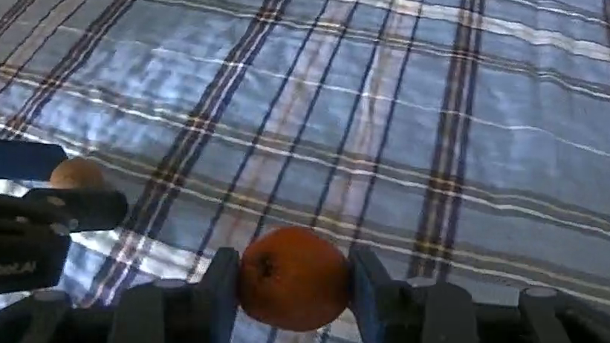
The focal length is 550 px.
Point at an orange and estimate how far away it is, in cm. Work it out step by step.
Position in the image: (296, 280)
Edge pixels: (294, 226), (294, 330)
Size in pixels = 330 - 226 = 104 px
Real size ≈ 2.5 cm
Depth = focal length * real size / size in pixels = 550 * 2.5 / 104 = 13.2 cm
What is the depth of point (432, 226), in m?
0.231
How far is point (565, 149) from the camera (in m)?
0.257
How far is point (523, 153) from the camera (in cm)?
25.7
